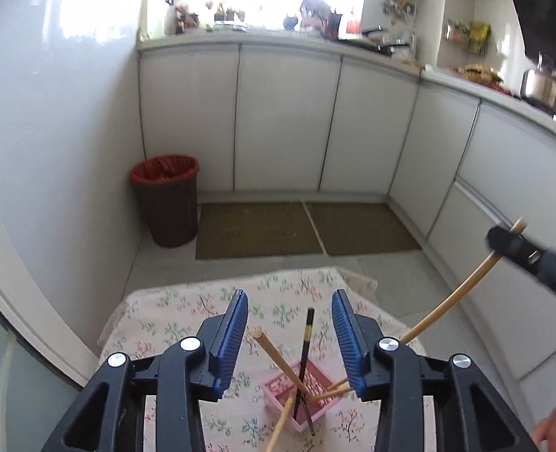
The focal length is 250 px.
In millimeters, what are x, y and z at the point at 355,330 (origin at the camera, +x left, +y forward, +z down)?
(-30, 90, 41)

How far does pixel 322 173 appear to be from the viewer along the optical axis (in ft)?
3.800

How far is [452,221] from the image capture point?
2.673ft

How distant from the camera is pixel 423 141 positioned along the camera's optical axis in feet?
3.127

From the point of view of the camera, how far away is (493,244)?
0.114 metres

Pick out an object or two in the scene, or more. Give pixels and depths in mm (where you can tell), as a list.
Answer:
- black chopstick (304, 347): 279 mm
- red liner (167, 169): 932 mm
- floral tablecloth (177, 315): 417 mm
- light wooden chopstick (281, 360)
- pink perforated plastic basket (317, 410)

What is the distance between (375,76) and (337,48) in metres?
0.211

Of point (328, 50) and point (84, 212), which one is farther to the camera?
point (328, 50)

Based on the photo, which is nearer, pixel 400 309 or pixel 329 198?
pixel 400 309

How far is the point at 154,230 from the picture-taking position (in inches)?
35.22

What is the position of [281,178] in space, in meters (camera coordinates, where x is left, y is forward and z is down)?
(-0.013, 1.144, -0.219)

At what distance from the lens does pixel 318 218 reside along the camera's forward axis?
118.2cm

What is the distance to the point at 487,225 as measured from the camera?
638mm

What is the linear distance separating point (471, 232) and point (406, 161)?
0.513 metres

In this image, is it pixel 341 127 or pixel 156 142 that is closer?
pixel 156 142

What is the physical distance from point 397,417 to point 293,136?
3.505ft

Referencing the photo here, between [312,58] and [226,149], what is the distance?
1.699ft

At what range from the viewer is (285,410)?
0.725 feet
